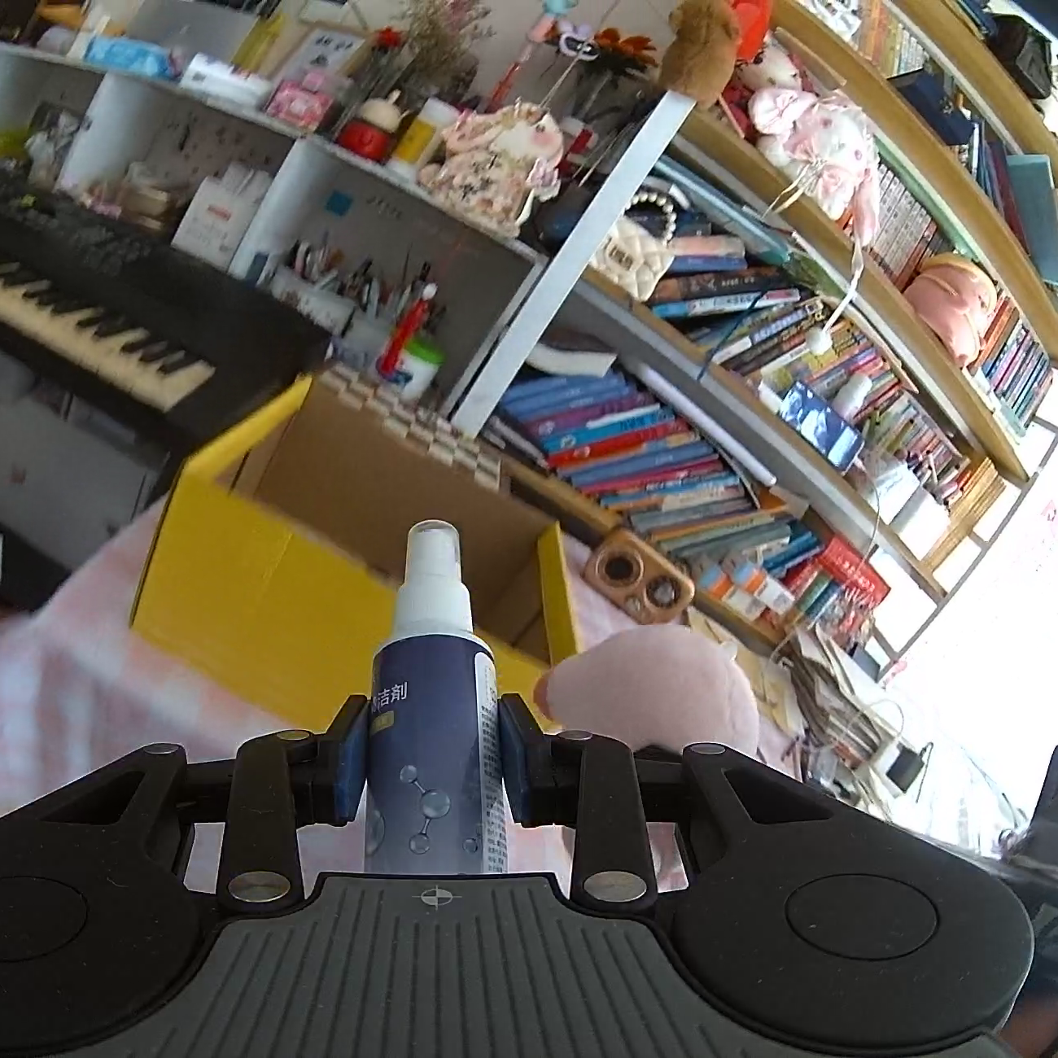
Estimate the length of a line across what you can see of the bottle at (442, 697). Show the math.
True size ≈ 2.8 cm
Edges: (372, 697), (496, 697)
Size in pixels = 496 - 372 = 124 px
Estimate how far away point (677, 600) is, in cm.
73.6
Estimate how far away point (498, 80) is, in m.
0.754
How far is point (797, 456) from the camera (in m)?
0.887
